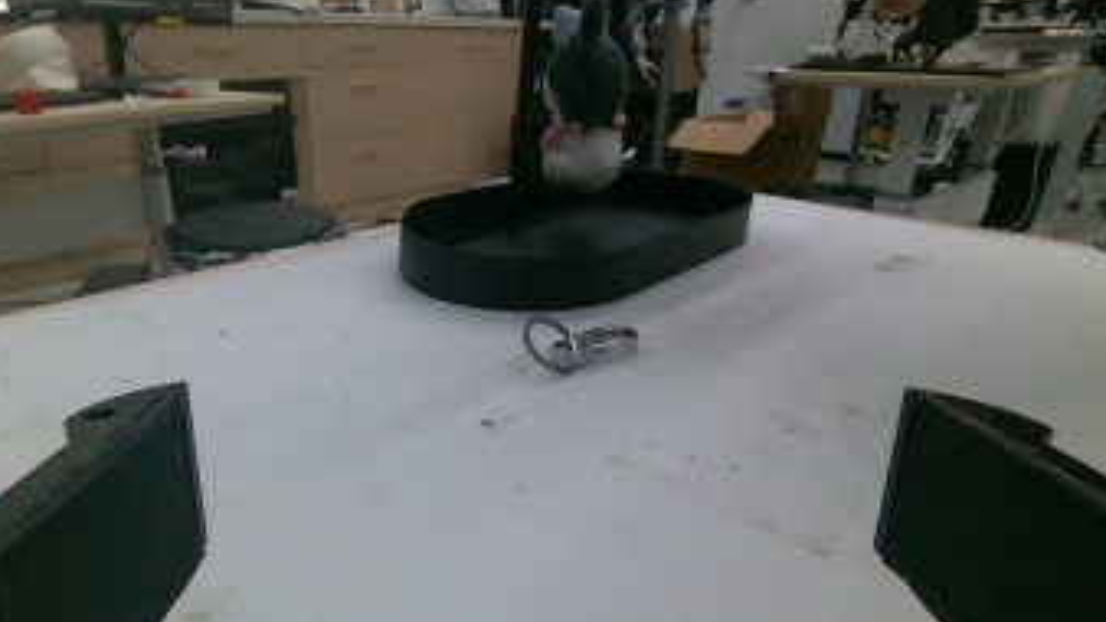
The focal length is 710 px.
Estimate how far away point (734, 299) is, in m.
0.400
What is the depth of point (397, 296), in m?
0.403
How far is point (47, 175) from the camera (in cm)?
192.5
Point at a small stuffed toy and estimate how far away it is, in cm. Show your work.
Location: (587, 73)
Endpoints: (544, 87), (626, 91)
Apparent span = √((626 − 544)² + (91 − 87)²) = 82 px
Real span ≈ 5.4 cm
Depth = focal length × real span ÷ apparent span = 710 × 5.4 ÷ 82 = 46.8 cm
